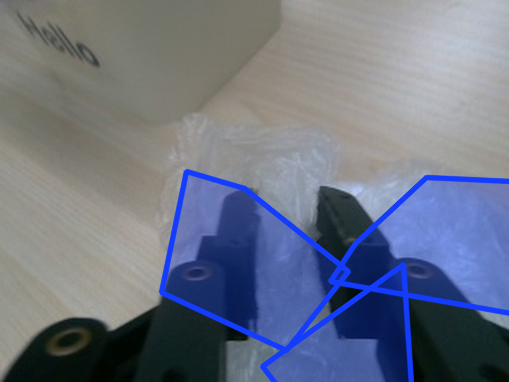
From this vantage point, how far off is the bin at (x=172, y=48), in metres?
Roughly 0.181 m from the viewpoint.
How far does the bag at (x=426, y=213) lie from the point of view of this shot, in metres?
The depth is 0.160 m.
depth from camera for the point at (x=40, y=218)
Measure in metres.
Its depth is about 0.190 m.
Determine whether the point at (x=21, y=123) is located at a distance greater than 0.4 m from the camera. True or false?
False
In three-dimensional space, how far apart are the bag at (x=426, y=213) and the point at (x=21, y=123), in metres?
The distance is about 0.256 m.
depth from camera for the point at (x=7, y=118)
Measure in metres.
0.238 m, roughly.
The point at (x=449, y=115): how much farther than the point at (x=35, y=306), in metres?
Around 0.034 m, I think.
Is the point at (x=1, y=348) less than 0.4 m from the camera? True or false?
True
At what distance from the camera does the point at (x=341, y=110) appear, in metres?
0.209 m or so.
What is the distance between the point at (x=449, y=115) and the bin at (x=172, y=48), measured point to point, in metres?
Around 0.159 m, point to point.
